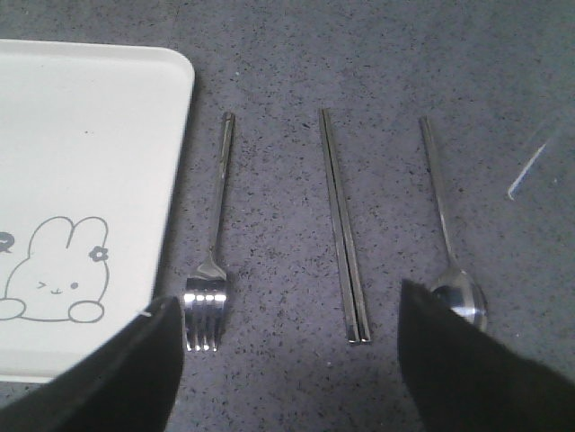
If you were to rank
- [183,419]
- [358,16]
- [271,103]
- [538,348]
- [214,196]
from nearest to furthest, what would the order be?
[183,419] → [538,348] → [214,196] → [271,103] → [358,16]

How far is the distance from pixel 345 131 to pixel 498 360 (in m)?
0.28

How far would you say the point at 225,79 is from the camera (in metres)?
0.38

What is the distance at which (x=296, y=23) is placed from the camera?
42.0 cm

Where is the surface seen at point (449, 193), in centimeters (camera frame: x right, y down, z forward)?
(12.0, -0.8, 32.2)

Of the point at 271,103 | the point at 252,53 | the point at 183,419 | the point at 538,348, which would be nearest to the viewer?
the point at 183,419

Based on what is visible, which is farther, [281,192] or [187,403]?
[281,192]

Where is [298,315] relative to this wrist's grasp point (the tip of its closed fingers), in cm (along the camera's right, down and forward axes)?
(0.6, 3.5, 15.3)

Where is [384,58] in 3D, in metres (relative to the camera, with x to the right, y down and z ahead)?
(0.089, -0.131, 0.398)

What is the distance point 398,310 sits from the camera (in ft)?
0.90

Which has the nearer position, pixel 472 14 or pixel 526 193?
pixel 526 193

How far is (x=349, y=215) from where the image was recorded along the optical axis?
0.31 meters

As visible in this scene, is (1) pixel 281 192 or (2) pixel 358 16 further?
(2) pixel 358 16

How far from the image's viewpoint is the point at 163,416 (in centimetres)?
10.1

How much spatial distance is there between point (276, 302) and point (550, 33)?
0.38 metres

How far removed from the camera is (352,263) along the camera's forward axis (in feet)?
0.95

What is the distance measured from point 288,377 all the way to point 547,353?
15.3 cm

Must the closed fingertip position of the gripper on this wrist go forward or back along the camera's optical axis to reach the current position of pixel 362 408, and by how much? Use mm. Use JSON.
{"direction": "forward", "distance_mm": 127}

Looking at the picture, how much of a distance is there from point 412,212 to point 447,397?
232 mm

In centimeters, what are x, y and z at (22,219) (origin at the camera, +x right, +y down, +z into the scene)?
(-17.4, 0.9, 29.6)

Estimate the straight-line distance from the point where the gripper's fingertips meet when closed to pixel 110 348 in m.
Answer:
0.05

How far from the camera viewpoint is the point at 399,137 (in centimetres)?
34.9

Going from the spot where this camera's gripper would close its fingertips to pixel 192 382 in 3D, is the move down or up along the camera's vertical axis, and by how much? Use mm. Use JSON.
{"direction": "down", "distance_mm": 66}

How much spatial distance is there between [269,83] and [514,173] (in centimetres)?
20.5

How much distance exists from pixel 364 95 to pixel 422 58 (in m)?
0.08

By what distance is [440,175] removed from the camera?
329mm

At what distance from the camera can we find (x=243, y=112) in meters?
0.36
